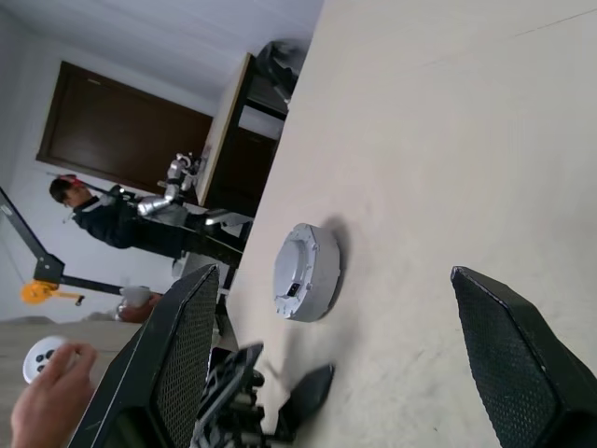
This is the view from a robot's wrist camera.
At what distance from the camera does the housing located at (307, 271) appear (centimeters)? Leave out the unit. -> 32.5
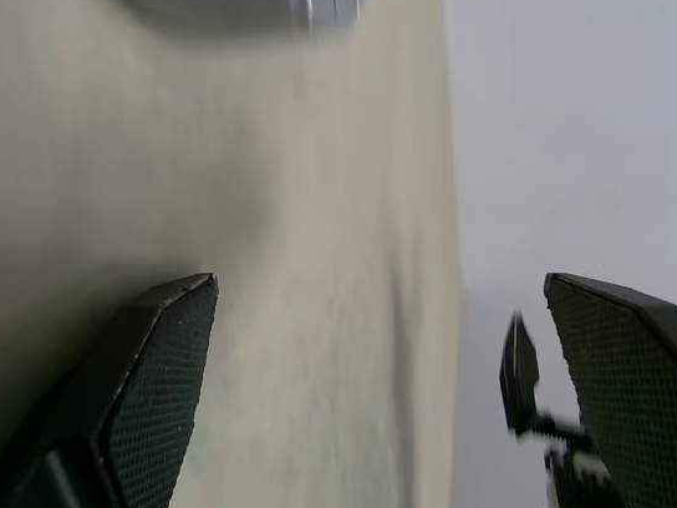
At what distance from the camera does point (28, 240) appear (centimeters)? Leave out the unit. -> 6.9
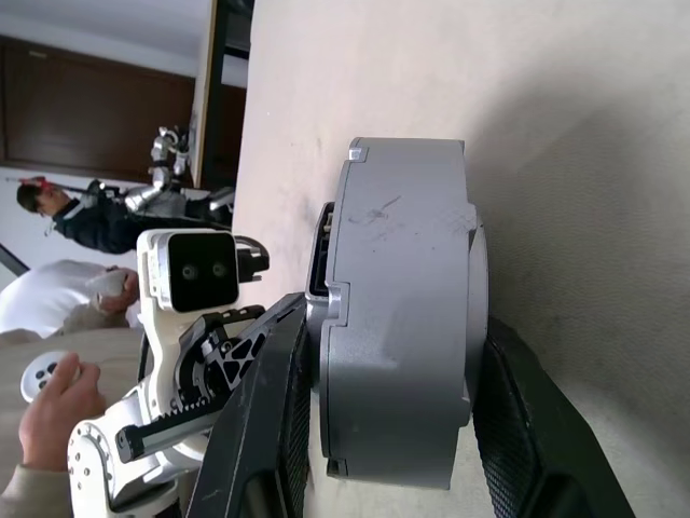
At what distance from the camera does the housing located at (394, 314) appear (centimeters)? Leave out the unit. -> 7.5
